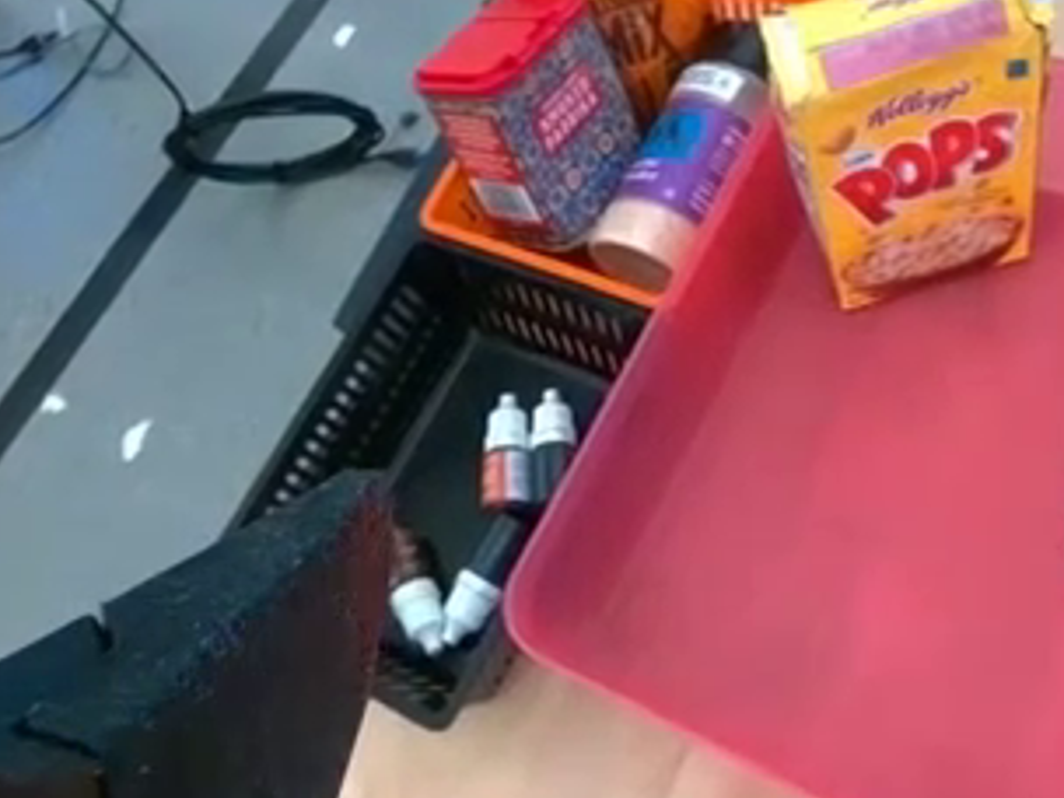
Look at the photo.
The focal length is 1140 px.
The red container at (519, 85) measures 71 mm across.
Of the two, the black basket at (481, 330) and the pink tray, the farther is the black basket.
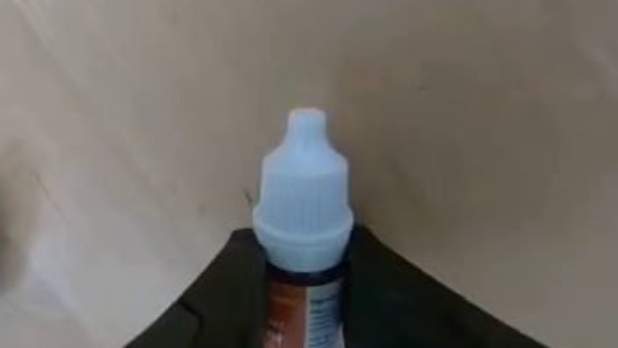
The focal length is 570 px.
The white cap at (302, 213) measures 14 mm across.
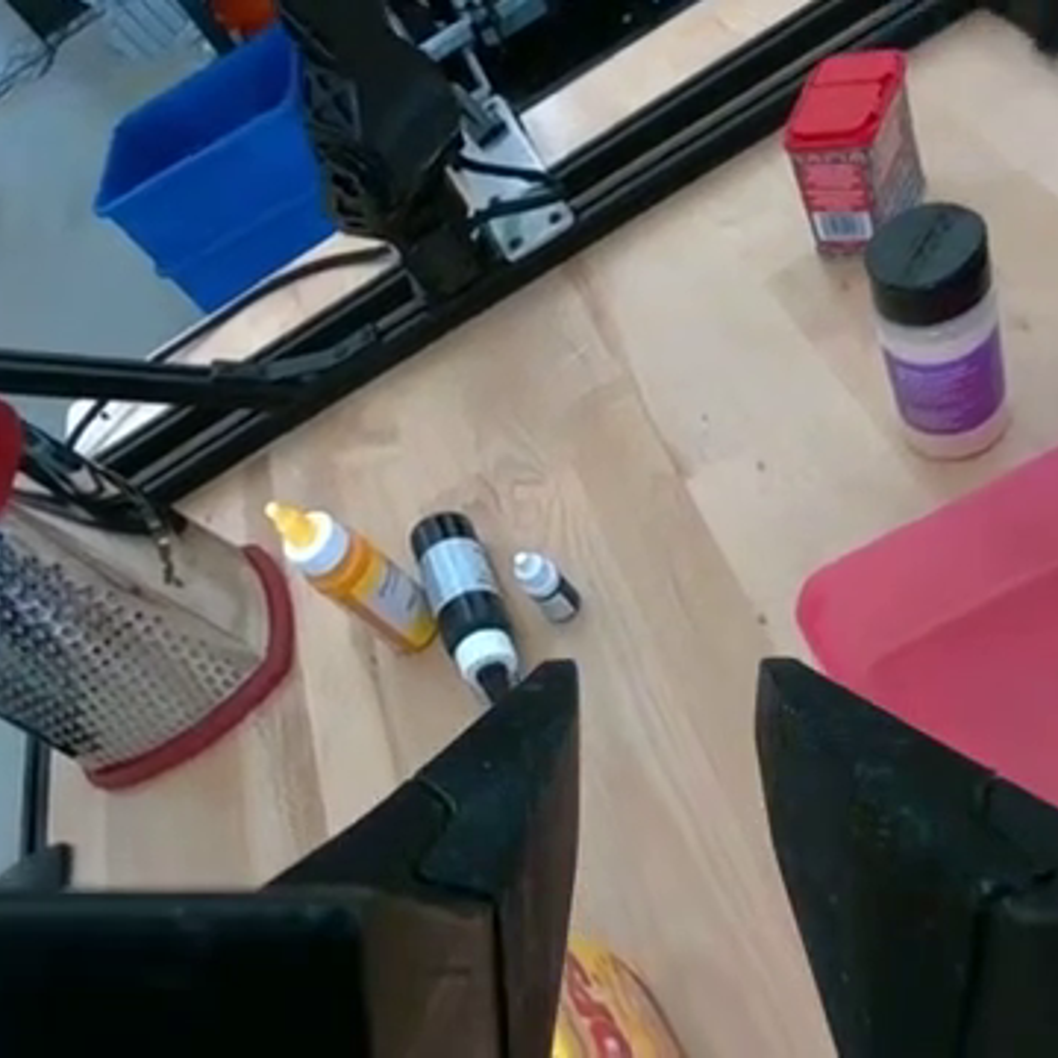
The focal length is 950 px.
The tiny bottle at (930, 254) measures 45 mm across.
